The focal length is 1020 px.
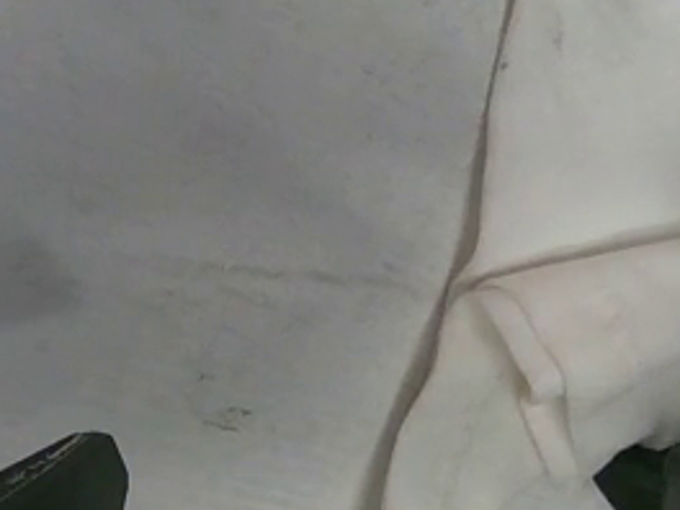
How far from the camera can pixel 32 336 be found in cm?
17.5

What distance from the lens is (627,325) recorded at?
0.222 metres

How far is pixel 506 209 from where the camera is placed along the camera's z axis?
0.204 m

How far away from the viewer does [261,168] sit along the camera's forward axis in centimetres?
17.8

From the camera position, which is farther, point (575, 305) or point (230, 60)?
point (575, 305)

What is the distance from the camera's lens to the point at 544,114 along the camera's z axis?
0.644 ft

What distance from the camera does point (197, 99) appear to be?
167 mm

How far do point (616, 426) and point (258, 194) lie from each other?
10.8 centimetres

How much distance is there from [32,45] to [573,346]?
123 mm

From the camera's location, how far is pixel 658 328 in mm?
226

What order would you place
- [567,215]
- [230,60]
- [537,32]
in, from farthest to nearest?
[567,215] → [537,32] → [230,60]

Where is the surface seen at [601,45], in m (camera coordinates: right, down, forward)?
(0.050, -0.040, 0.194)

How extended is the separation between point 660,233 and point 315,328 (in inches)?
3.32

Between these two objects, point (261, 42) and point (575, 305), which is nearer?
point (261, 42)

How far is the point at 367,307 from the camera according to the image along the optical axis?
20.3cm

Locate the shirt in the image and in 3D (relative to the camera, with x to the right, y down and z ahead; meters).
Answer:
(467, 467), at (0.030, 0.049, 0.231)

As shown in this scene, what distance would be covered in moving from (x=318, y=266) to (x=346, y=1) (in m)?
0.050

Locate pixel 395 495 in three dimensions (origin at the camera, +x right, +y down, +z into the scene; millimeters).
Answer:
(13, 55, 227)
